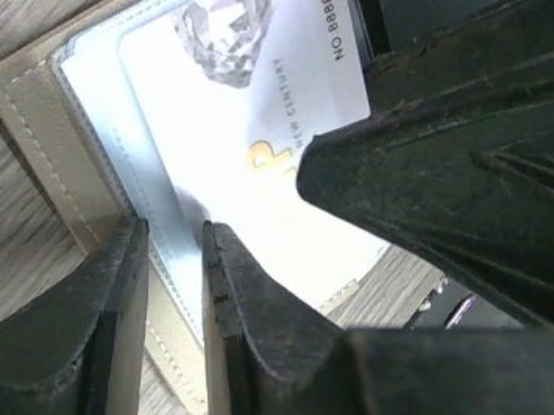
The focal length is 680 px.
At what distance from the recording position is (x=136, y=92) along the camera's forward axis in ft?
0.437

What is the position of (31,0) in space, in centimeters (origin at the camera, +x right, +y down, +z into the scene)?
(-4.6, -3.9, 12.0)

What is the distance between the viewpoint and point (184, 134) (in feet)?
0.467

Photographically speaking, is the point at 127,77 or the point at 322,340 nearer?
the point at 322,340

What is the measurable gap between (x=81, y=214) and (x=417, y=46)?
0.283 ft

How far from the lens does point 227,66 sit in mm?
142

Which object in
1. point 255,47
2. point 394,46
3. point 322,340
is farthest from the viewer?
point 394,46

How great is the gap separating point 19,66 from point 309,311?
7.2 cm

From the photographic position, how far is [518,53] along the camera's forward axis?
151 mm

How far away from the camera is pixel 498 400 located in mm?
35

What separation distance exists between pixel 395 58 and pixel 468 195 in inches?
2.10

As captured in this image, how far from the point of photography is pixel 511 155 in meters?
0.115

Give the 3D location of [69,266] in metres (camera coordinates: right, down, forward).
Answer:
(-0.045, 0.013, 0.144)

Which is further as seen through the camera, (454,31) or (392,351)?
(454,31)

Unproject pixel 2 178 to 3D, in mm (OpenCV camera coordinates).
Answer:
(-55, -6, 128)

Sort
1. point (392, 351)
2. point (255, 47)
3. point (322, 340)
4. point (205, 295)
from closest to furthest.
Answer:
point (392, 351)
point (322, 340)
point (205, 295)
point (255, 47)

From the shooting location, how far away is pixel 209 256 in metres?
0.119

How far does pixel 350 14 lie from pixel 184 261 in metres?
0.069

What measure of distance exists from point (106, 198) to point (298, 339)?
71 mm

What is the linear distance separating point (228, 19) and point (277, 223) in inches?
2.04

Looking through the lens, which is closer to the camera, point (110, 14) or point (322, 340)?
point (322, 340)

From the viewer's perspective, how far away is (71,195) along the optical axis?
0.446 ft

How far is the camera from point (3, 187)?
12.9cm
